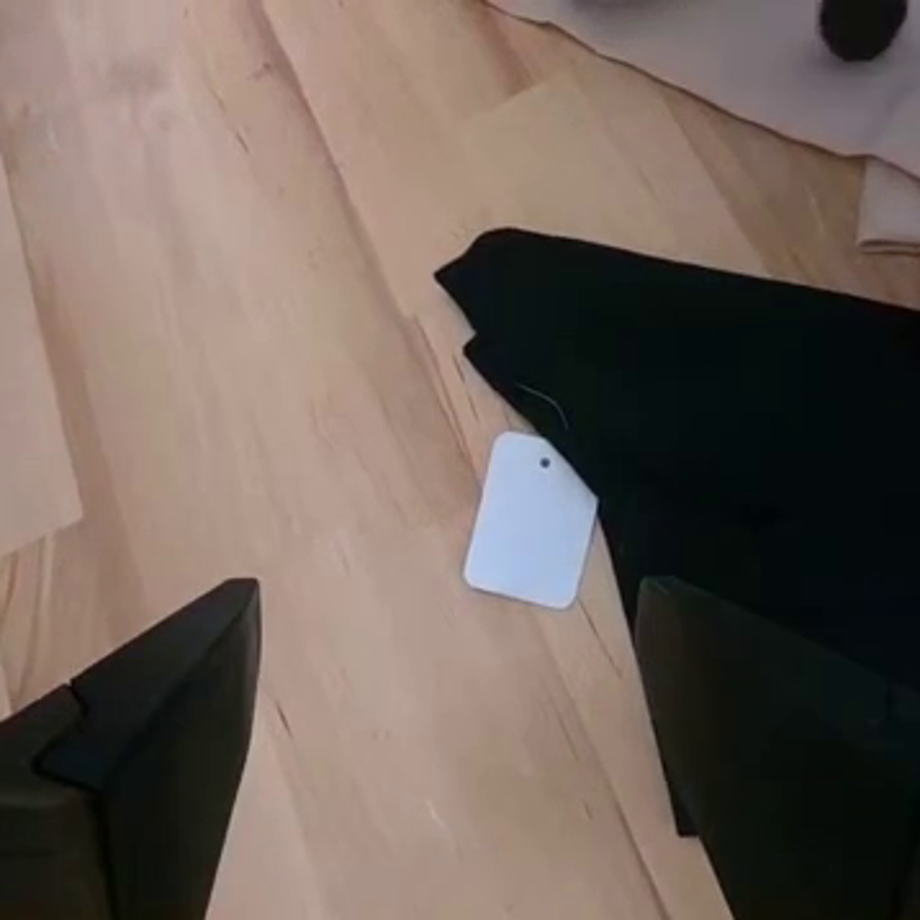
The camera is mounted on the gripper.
If you read the photo like a line of English text, does the black cloth seen at <913, 476> come after or before the middle?
=> After
Would a small pan to the right move the black cloth seen at <913, 476> closer to the edge of the picture?
=> No
